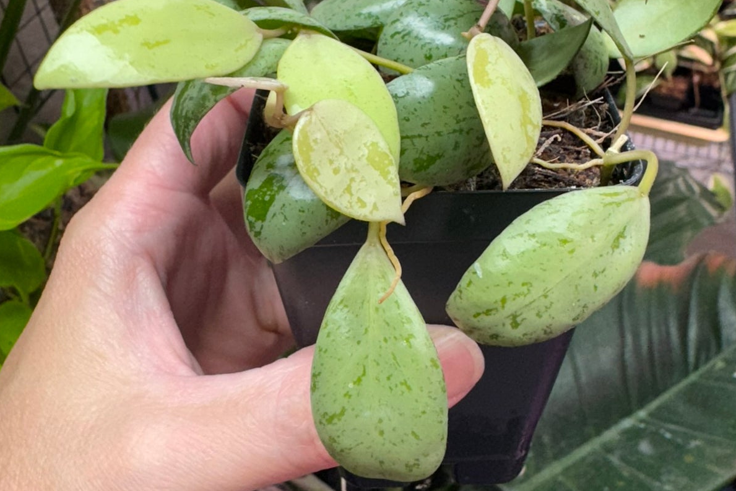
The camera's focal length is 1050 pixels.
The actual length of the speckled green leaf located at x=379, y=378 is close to 43 millimeters.
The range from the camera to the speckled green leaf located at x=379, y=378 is 188 millimeters.
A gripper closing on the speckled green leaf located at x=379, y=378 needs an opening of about 24 millimeters.
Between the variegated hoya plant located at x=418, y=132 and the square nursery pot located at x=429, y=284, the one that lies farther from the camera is the square nursery pot.
